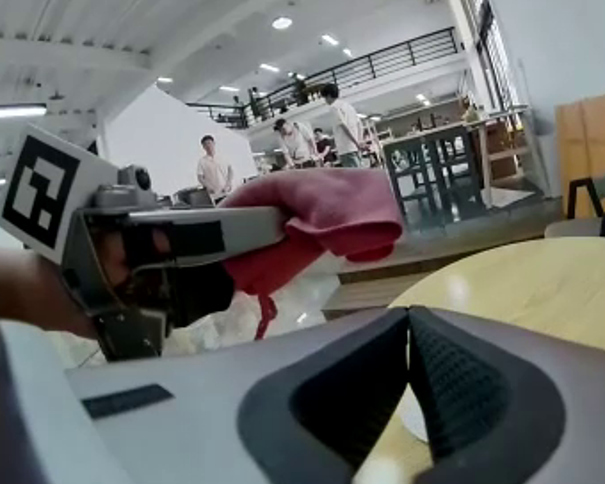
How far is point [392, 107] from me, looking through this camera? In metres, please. 4.236 metres
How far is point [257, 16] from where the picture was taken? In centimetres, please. 352.0 centimetres
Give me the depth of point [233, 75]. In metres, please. 4.283 metres
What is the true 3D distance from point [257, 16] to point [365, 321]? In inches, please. 196.1 inches
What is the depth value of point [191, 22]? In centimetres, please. 233.5 centimetres
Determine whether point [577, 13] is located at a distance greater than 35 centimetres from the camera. Yes
